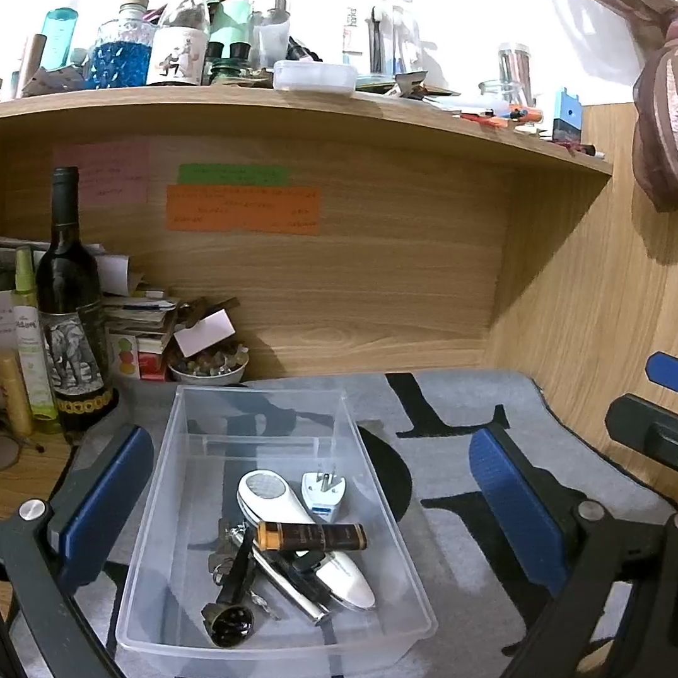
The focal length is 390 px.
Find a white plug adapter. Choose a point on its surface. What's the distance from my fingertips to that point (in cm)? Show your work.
Where the fingertips would meet: pixel (311, 420), depth ≈ 13.1 cm
White plug adapter: pixel (323, 491), depth ≈ 30.2 cm
Forward = object depth - fingertip depth = 30.2 - 13.1 = 17.1 cm
Right of the fingertips ≈ 1.0 cm
Down from the fingertips ≈ 11.0 cm
Straight-line distance = √(forward² + right² + down²) = √(17.1² + 1.0² + 11.0²) = 20.4 cm
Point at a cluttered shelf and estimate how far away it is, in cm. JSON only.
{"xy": [250, 100], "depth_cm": 26.6}
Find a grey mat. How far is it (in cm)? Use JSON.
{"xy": [470, 415], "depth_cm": 48.0}
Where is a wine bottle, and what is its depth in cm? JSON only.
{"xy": [70, 315], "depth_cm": 31.1}
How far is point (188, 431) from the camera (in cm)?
36.8
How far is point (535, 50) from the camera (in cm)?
43.0
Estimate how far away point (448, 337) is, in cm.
63.2
